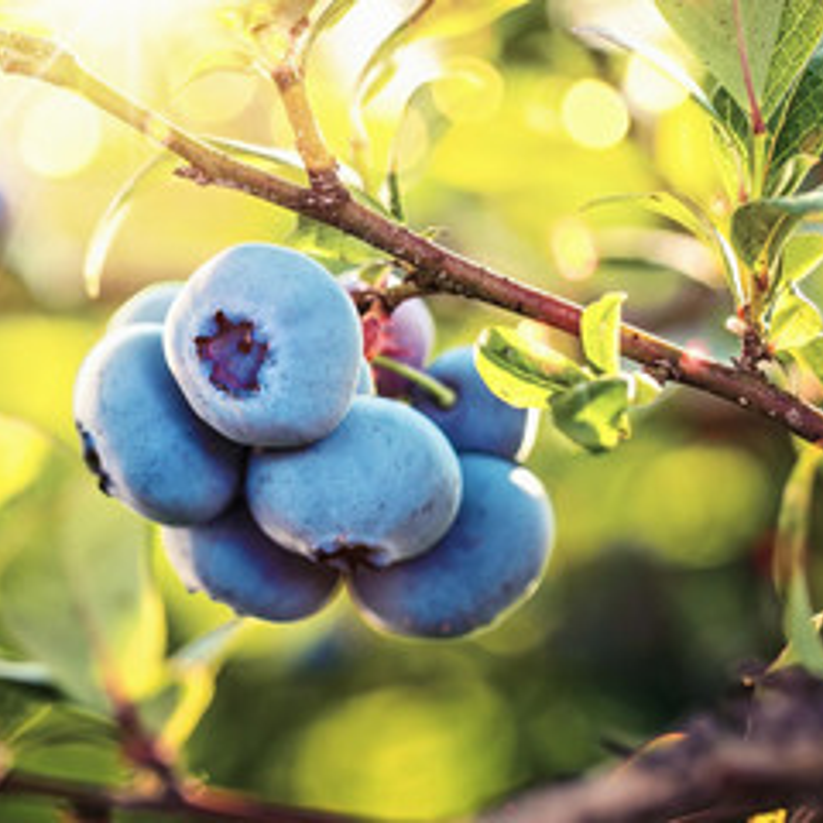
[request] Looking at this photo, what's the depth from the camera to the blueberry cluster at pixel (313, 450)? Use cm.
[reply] Roughly 16.3 cm from the viewpoint.
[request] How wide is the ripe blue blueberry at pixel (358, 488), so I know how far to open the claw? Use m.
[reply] Somewhere near 0.015 m.
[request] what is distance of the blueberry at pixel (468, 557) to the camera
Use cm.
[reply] Its depth is about 17.2 cm.
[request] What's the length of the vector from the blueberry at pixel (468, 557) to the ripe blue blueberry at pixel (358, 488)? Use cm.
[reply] ~1.6 cm
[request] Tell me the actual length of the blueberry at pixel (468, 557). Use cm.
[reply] I'd guess 1.6 cm.
